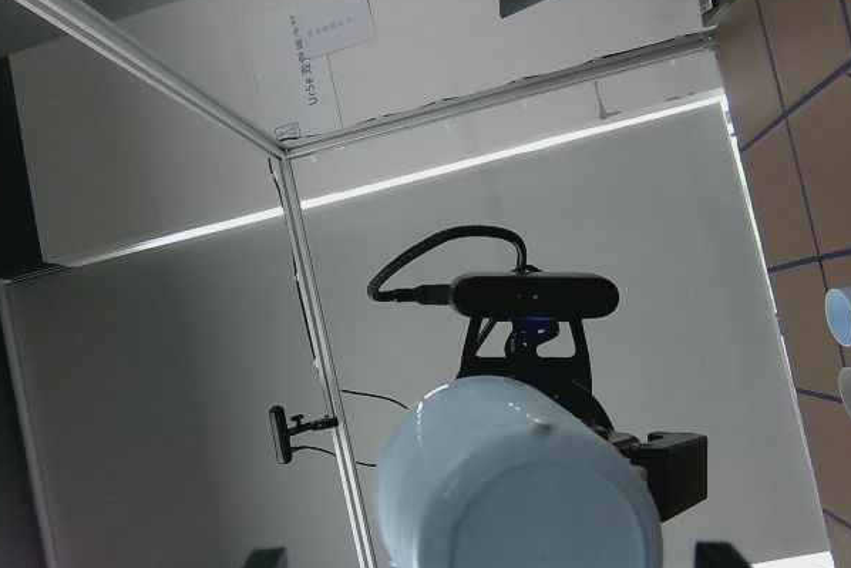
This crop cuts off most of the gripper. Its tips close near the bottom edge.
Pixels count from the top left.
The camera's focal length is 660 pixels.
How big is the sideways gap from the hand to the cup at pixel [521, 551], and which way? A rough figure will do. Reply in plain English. Roughly 1 cm to the right for the cup at pixel [521, 551].
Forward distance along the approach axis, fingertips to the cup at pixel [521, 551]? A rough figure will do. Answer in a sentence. I'd say 2 cm.
